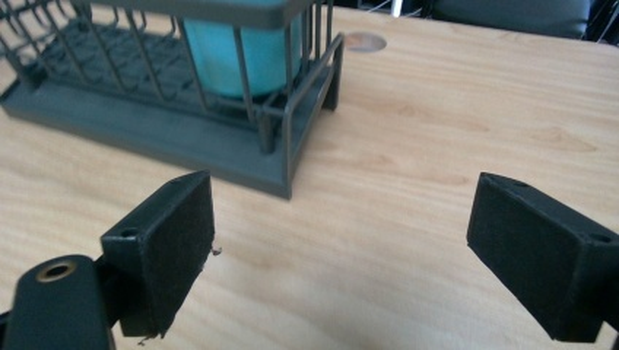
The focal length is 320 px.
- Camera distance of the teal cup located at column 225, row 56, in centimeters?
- 14.9 centimeters.
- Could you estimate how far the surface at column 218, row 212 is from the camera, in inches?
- 6.9 inches.
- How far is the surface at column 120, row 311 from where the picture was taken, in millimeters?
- 62 millimeters.
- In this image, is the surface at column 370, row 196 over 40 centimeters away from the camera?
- No.
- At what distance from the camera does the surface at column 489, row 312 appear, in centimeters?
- 13.8 centimeters.
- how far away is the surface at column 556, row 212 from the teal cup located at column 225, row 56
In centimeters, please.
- 13.9 centimeters.
